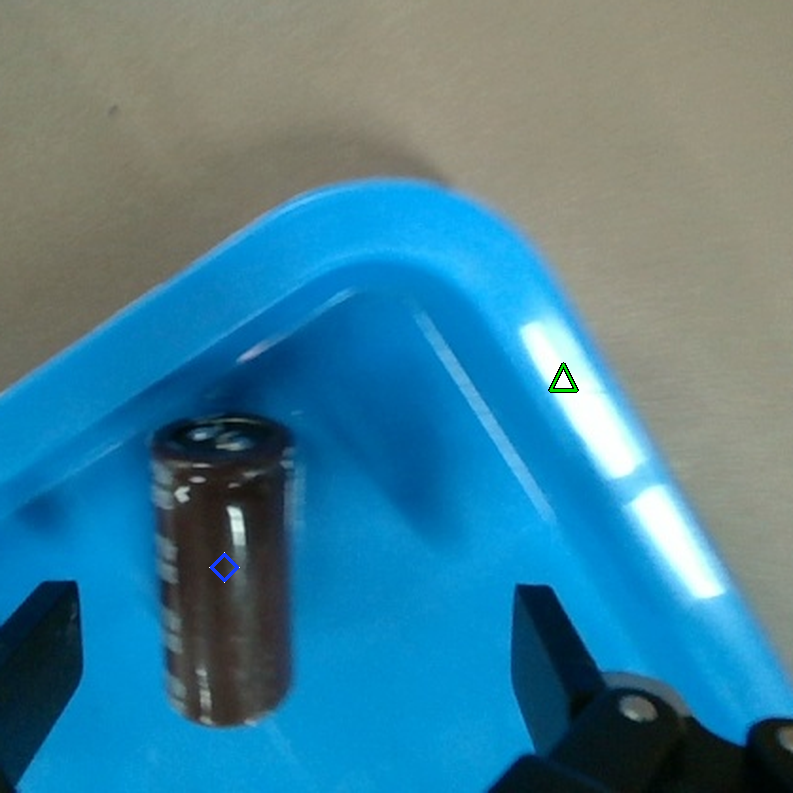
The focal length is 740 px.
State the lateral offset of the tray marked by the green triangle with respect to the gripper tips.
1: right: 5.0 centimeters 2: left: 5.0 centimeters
1
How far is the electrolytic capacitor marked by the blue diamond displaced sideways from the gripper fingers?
left: 1.3 centimeters
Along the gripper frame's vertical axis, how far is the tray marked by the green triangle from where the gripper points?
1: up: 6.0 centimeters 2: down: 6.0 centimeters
1
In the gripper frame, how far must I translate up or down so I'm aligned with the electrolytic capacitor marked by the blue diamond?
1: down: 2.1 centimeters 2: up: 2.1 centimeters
2
